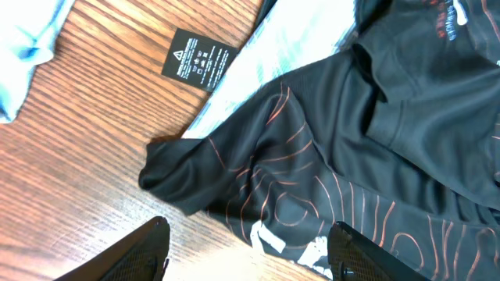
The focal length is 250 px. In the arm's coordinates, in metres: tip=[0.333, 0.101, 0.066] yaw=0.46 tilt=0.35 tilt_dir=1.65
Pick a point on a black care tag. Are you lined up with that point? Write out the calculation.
Black care tag: pixel (200, 58)
Spot straight below the gripper: (234, 178)
Offset right in the image ≈ -0.020 m
Offset up in the image ≈ 0.076 m
Image right, in the arm's axes = (cos(yaw), sin(yaw)) = (cos(0.46), sin(0.46)) = (0.896, 0.444)
Image up, in the arm's axes = (-sin(yaw), cos(yaw)) = (-0.444, 0.896)
Move = offset right × image right + offset up × image up = -0.020 × (0.896, 0.444) + 0.076 × (-0.444, 0.896) = (-0.052, 0.059) m
New position = tip + move = (0.333, 0.101) + (-0.052, 0.059) = (0.281, 0.160) m
Distance to move = √((-0.052)² + 0.059²) = 0.079 m
Lined up (within 0.02 m)? 0.079 ≥ 0.02, so no
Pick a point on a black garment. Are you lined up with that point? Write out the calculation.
Black garment: pixel (358, 144)
Spot straight below the gripper: (234, 178)
Offset right in the image ≈ 0.086 m
Offset up in the image ≈ 0.021 m
Image right, in the arm's axes = (cos(yaw), sin(yaw)) = (cos(0.46), sin(0.46)) = (0.896, 0.444)
Image up, in the arm's axes = (-sin(yaw), cos(yaw)) = (-0.444, 0.896)
Move = offset right × image right + offset up × image up = 0.086 × (0.896, 0.444) + 0.021 × (-0.444, 0.896) = (0.068, 0.057) m
New position = tip + move = (0.333, 0.101) + (0.068, 0.057) = (0.401, 0.158) m
Distance to move = √(0.068² + 0.057²) = 0.089 m
Lined up (within 0.02 m)? 0.089 ≥ 0.02, so no
